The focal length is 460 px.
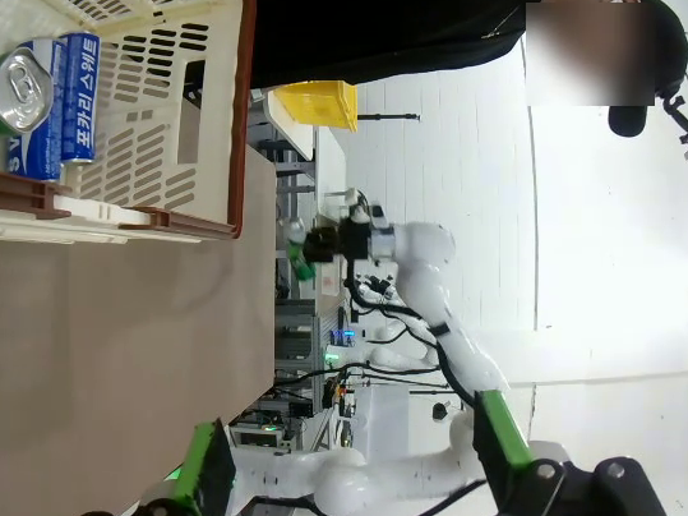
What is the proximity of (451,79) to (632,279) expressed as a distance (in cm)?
276.5

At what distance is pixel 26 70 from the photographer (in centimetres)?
21.4

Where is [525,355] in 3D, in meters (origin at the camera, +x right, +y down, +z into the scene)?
(1.803, 0.957, 4.293)

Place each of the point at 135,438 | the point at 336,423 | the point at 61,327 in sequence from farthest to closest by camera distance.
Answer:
the point at 336,423 > the point at 135,438 > the point at 61,327

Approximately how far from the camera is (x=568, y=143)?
4237mm

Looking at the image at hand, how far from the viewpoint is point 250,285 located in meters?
1.025

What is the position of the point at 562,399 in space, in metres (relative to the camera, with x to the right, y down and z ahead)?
(2.219, 1.411, 4.191)

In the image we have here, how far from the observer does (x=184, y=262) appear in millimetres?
713

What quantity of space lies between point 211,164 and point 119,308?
25.8 cm

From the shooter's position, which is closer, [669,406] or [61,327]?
[61,327]

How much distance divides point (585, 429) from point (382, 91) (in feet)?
13.515

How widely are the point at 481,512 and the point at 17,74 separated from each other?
15.644 feet

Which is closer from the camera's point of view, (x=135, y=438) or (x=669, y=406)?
(x=135, y=438)

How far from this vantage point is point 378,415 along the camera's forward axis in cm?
306.9

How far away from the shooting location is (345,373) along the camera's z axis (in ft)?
9.810

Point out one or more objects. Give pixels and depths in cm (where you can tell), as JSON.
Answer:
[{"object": "blue can", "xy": [55, 114]}, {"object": "basket", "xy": [147, 141], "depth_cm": 41.2}]

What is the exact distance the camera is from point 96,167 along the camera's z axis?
420 millimetres

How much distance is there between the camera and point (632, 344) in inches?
159.14
